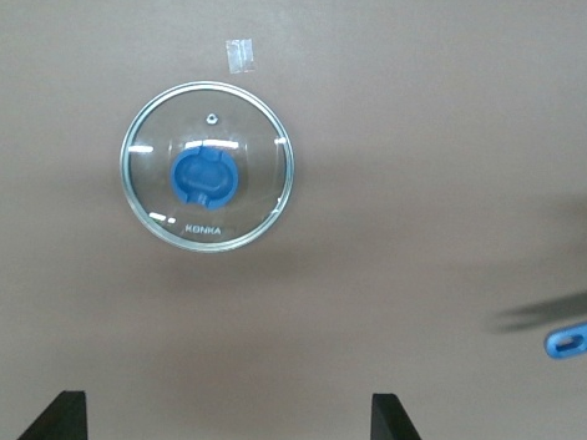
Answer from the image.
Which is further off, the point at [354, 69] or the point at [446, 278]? point at [446, 278]
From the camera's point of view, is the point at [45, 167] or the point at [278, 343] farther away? point at [278, 343]
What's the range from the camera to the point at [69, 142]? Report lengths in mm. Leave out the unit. 452
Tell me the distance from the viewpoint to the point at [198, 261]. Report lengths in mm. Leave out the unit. 504
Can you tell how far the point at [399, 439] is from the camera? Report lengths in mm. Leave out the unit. 123
